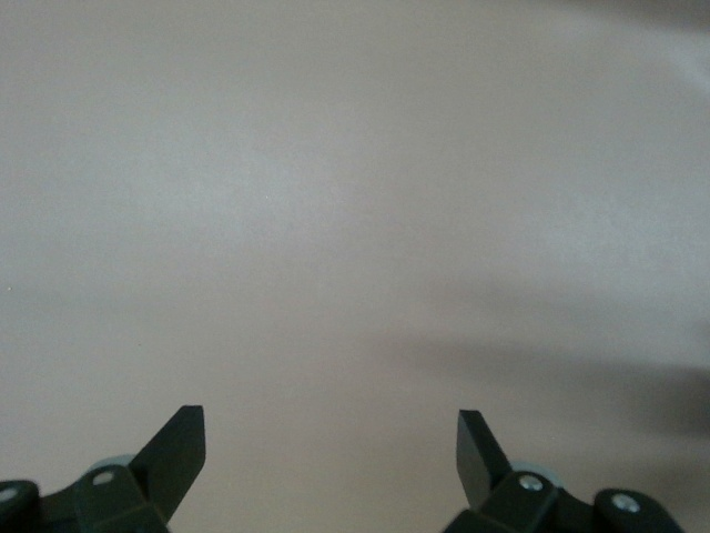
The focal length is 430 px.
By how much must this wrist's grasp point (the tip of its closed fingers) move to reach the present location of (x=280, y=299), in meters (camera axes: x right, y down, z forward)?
(-0.095, -0.025, 0.416)

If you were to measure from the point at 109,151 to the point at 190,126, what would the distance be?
4.58 inches

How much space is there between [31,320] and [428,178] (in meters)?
0.580

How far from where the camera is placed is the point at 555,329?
57.2 centimetres

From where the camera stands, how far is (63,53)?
0.567 metres

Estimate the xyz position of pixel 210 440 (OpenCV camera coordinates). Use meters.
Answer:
(-0.207, 0.235, 0.596)

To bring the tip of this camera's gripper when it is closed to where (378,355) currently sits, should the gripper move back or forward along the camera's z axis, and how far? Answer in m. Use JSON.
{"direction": "forward", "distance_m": 0.417}

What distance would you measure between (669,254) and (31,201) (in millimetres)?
859

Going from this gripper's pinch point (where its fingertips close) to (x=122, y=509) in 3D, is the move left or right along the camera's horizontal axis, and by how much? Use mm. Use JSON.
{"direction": "left", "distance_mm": 40}

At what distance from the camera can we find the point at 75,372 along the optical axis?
596mm

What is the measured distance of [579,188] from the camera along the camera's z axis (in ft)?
1.832

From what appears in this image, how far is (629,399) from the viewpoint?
1.885 ft

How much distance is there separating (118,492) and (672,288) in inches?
26.08

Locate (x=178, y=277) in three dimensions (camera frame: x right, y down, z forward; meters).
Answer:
(-0.245, 0.008, 0.582)

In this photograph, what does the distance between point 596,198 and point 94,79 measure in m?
0.682

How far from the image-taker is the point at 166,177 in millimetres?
574

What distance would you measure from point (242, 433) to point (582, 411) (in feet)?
1.531

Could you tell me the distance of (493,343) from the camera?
576 mm

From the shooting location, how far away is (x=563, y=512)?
0.100m

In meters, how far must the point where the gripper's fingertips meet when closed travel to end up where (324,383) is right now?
0.433

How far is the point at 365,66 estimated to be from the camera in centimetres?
55.6

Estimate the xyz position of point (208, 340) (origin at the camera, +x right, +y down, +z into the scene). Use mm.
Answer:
(-206, 94, 587)
